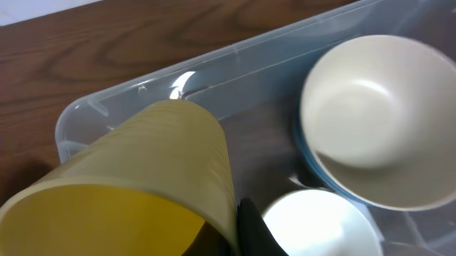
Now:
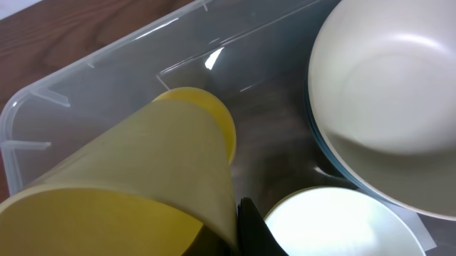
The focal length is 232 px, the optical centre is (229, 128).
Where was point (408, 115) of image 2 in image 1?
[365, 139]
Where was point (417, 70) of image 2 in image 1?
[371, 106]
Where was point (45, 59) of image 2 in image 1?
[51, 68]
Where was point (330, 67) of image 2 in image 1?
[312, 99]
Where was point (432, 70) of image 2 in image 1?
[381, 107]
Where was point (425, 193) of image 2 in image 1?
[377, 193]
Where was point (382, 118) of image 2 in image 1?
[348, 140]
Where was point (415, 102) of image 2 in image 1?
[370, 129]
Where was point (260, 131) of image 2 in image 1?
[253, 146]
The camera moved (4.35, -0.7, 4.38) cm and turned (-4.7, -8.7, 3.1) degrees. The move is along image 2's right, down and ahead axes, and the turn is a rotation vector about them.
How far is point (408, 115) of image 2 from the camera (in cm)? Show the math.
In image 1: (365, 139)
Lens distortion: small
With the camera's turn undone = (365, 139) rotated by (4.7, 8.7, -3.1) degrees = (417, 111)
Shift in x = 417 − 408 = 9 px, too small to triangulate
Depth ≈ 20.4 cm
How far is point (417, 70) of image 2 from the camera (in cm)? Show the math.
In image 1: (371, 106)
Lens distortion: small
With the camera's turn undone = (371, 106) rotated by (4.7, 8.7, -3.1) degrees = (425, 73)
Shift in x = 425 − 417 = 8 px, too small to triangulate
Depth ≈ 20.3 cm
